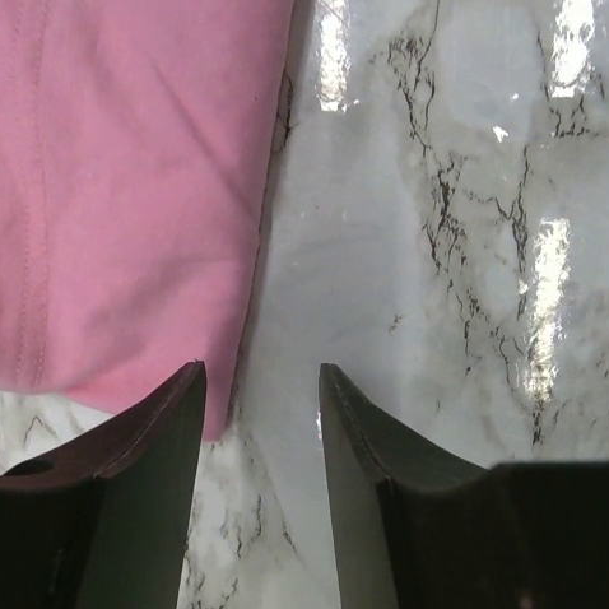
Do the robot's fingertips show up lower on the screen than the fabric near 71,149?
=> Yes.
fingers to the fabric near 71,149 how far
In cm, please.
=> ~9 cm.
